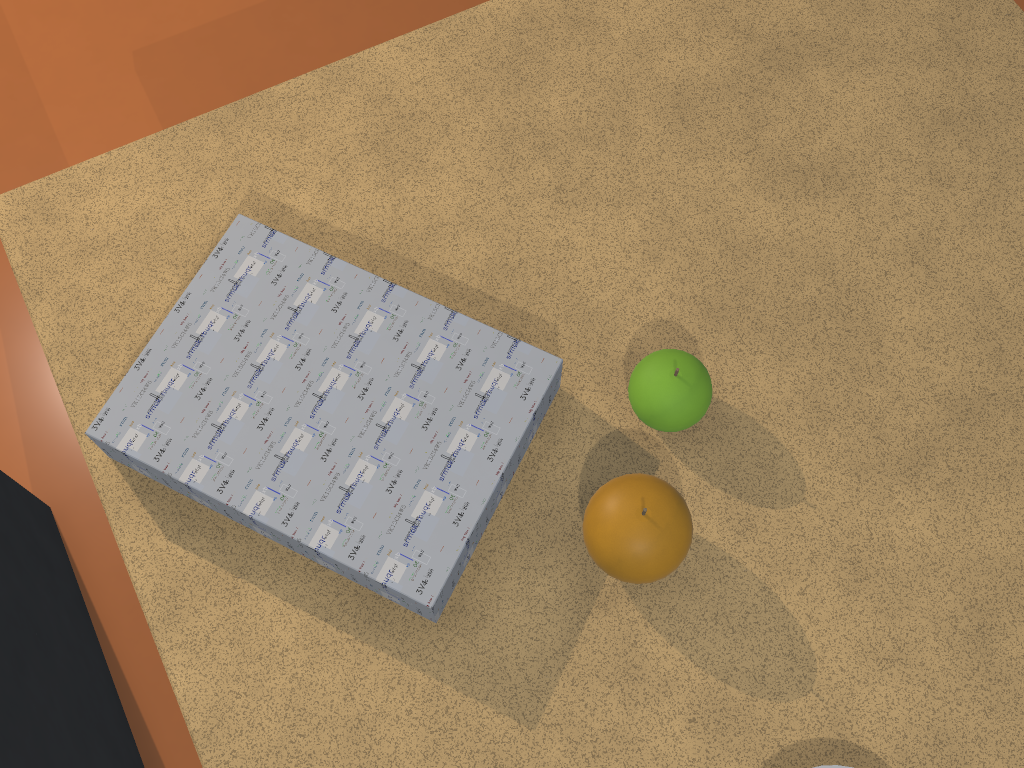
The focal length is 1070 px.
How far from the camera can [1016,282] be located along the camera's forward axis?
2.959 feet

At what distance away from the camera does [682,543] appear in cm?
75.1

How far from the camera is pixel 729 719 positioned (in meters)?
0.760

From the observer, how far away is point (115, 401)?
796 mm

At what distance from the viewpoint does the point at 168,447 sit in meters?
0.782

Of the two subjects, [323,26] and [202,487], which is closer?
[202,487]

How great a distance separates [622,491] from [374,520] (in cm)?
17.7

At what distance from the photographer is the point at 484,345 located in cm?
81.6

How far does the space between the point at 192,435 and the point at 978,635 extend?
59.5 cm

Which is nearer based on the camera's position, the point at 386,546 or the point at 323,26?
the point at 386,546

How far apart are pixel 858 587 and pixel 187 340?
539mm

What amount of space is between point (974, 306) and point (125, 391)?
0.684 m

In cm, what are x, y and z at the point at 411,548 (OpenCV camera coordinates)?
(-7.1, 11.6, 75.3)

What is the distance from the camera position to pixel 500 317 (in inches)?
34.88

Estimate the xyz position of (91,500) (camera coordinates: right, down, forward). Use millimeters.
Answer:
(-586, 162, 1492)

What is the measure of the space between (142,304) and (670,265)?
0.443m

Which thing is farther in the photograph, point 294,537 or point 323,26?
point 323,26

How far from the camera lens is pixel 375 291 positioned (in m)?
0.834

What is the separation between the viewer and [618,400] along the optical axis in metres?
0.857

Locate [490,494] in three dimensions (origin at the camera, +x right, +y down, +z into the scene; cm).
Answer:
(-1.5, 7.9, 76.9)

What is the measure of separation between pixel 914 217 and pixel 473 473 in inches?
17.98
